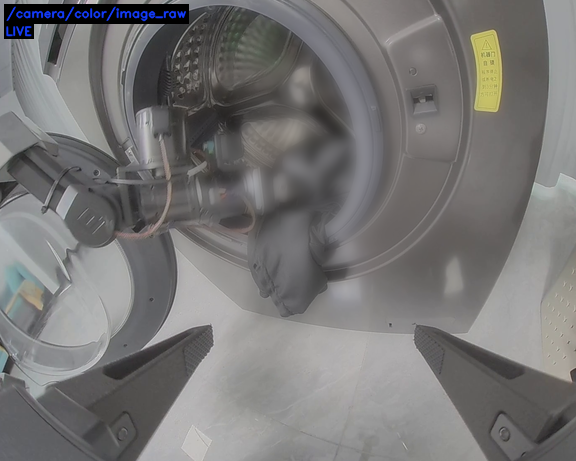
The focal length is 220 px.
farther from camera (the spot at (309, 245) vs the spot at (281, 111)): the spot at (281, 111)
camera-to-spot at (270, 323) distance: 0.56 m
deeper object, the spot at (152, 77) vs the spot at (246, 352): the spot at (246, 352)
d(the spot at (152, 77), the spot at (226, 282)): 0.43 m
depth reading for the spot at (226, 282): 0.51 m
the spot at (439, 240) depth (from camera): 0.20 m
